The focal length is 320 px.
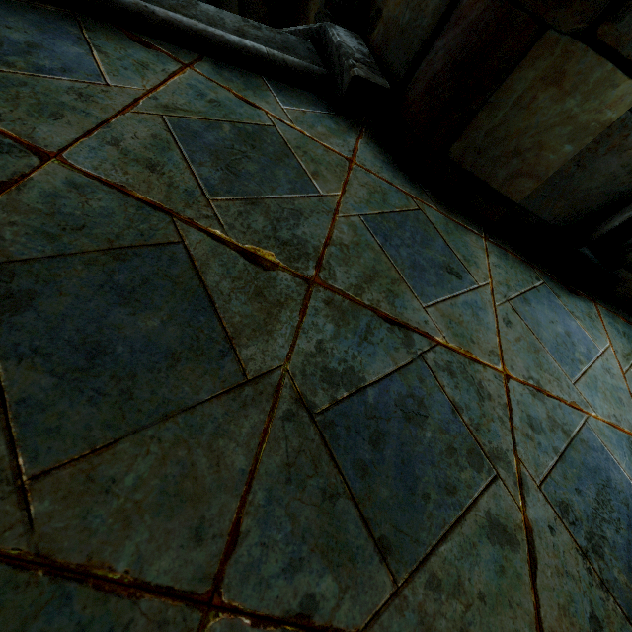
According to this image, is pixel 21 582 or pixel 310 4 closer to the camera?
pixel 21 582

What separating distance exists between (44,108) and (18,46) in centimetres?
35

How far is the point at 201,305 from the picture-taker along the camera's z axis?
0.98 m

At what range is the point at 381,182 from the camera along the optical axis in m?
1.78

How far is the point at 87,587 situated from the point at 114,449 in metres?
0.24

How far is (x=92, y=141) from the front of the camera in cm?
111

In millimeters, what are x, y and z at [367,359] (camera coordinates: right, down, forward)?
(186, 157, 1131)

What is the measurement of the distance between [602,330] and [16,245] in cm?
285

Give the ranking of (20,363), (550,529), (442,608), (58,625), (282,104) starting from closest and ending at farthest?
1. (58,625)
2. (20,363)
3. (442,608)
4. (550,529)
5. (282,104)

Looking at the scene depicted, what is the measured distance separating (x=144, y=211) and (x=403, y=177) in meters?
1.48

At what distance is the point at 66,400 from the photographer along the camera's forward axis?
0.73 m

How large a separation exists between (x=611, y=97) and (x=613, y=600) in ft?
6.47

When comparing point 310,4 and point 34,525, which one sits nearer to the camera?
point 34,525

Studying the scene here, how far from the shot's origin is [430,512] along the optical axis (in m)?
0.95

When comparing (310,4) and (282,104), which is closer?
(282,104)

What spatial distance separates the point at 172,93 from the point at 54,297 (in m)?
1.13

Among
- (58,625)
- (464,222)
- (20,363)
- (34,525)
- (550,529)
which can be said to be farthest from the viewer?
(464,222)

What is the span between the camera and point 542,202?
1804mm

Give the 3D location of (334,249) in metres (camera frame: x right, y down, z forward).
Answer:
(0.08, -0.28, 1.35)

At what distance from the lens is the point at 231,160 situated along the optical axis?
4.46ft

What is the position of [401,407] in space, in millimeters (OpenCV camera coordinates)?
(294, 315, 1089)

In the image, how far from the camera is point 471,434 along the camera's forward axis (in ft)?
3.79

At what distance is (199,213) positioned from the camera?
45.3 inches
